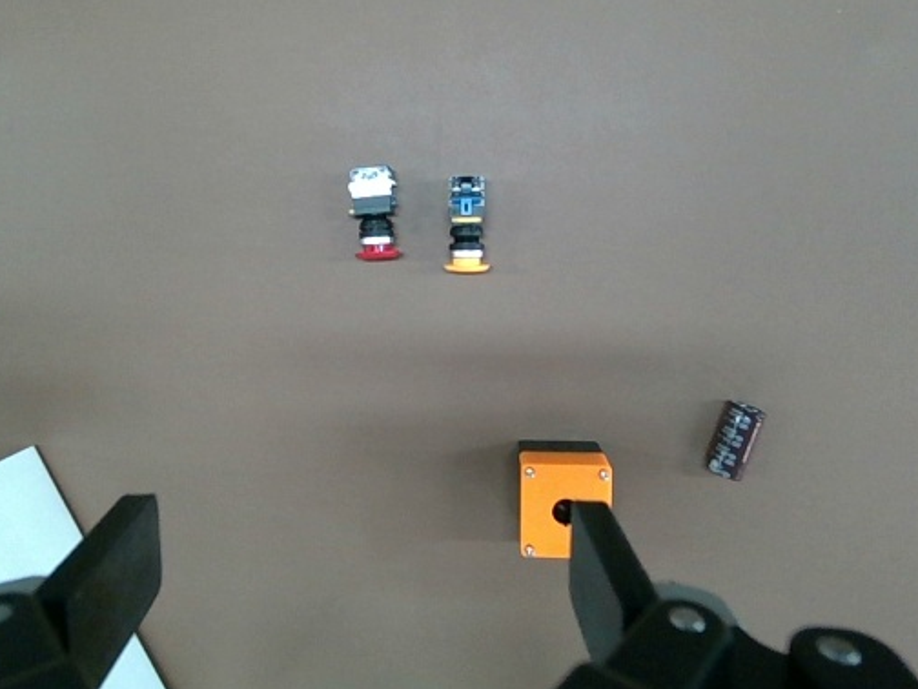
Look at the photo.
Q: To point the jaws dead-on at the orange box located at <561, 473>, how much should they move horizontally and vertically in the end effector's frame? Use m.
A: The alignment correction needed for the orange box located at <561, 473> in the gripper frame is 0.130 meters to the right and 0.156 meters down.
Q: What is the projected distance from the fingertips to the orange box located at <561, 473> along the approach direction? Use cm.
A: Around 38.5 centimeters forward.
